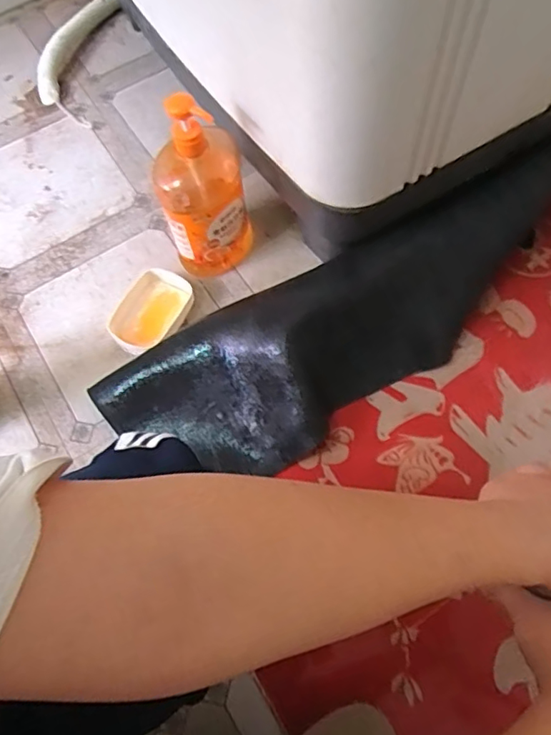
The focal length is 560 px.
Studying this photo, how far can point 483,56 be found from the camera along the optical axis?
1.743 feet

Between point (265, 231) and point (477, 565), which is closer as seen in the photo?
point (477, 565)

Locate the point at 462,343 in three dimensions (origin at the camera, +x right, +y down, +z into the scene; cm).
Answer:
(25.4, -3.3, 76.7)

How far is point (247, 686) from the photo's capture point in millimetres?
616

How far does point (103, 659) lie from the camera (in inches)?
7.34

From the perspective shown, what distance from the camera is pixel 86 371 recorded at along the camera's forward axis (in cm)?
78.4

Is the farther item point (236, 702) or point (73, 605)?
point (236, 702)

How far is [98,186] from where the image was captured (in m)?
0.921

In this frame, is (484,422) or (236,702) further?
(484,422)

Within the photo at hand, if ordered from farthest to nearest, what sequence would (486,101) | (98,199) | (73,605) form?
1. (98,199)
2. (486,101)
3. (73,605)

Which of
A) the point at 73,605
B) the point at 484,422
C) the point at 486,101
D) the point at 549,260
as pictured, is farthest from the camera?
the point at 549,260

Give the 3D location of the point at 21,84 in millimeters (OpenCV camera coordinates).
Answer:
(-465, -518, 1033)

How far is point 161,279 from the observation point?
31.66 inches

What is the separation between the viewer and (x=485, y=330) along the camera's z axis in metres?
0.775

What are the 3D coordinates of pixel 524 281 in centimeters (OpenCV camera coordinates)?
(35.3, -12.2, 79.8)

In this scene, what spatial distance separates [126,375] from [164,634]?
587 mm

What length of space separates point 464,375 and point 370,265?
197mm

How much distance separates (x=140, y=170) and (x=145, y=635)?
87.9 centimetres

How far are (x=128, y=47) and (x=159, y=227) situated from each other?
0.427 m

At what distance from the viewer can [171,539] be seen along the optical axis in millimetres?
198

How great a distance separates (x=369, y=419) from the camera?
2.397 feet

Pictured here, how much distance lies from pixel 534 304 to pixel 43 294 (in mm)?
712

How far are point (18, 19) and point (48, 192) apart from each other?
19.33 inches
